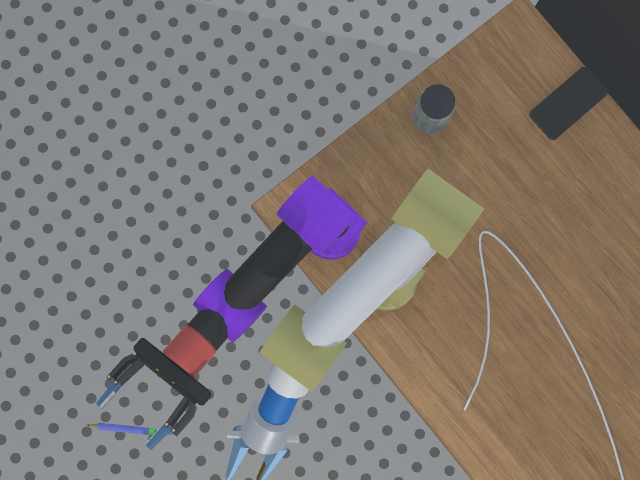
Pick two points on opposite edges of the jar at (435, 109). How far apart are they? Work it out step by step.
Actual size ≈ 6.2 cm
Opposite edges: (418, 101), (449, 116)
Apparent size = √((449 − 418)² + (116 − 101)²) = 34 px
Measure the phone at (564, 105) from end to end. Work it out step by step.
Actual size ≈ 14.3 cm
Opposite edges: (540, 127), (596, 79)
Apparent size = √((596 − 540)² + (127 − 79)²) = 74 px
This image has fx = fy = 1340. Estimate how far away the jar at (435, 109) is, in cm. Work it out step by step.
Distance from the camera = focal length × actual size ÷ apparent size = 1340 × 6.2 ÷ 34 = 244.4 cm
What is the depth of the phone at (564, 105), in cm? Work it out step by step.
Distance from the camera = focal length × actual size ÷ apparent size = 1340 × 14.3 ÷ 74 = 258.9 cm
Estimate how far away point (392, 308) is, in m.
2.397
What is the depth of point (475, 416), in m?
2.406
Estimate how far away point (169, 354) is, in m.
2.102
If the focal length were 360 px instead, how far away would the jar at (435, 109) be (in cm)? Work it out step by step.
Distance from the camera = focal length × actual size ÷ apparent size = 360 × 6.2 ÷ 34 = 65.6 cm
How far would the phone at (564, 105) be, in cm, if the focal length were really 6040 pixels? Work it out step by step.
Distance from the camera = focal length × actual size ÷ apparent size = 6040 × 14.3 ÷ 74 = 1167.2 cm
